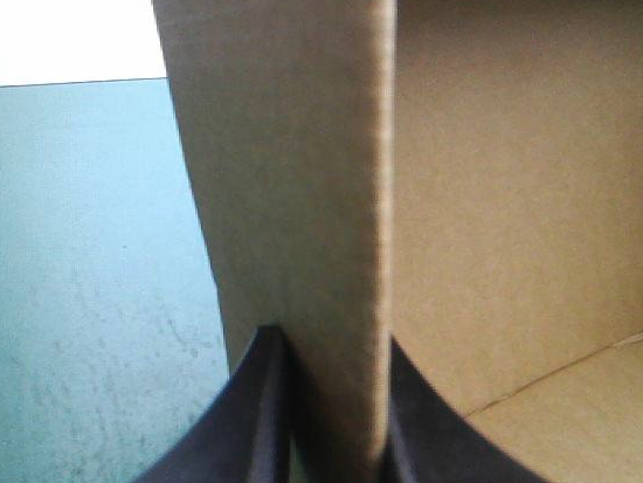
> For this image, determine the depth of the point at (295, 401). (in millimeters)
108 mm
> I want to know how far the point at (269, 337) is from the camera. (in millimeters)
110 mm
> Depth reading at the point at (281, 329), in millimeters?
115 mm
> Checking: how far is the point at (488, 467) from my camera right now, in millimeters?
70 mm
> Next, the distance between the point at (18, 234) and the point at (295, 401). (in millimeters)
390 mm
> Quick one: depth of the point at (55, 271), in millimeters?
411 mm
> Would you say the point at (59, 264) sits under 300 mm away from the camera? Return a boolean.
false
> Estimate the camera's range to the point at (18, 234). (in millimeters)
429 mm
